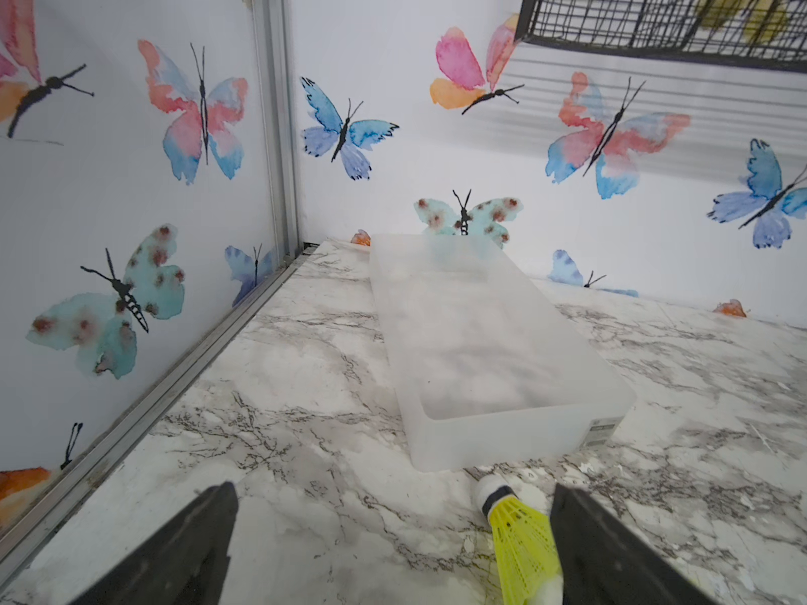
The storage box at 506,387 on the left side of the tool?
no
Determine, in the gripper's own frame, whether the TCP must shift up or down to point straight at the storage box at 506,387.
down
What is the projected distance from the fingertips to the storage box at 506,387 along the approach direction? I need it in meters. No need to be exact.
around 0.20 m
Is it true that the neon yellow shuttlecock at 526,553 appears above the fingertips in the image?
no
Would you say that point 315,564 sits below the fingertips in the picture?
yes
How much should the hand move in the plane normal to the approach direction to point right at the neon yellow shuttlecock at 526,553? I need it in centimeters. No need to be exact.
right 7 cm, then down 11 cm
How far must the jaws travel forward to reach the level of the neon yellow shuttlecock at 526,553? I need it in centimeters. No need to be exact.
around 5 cm
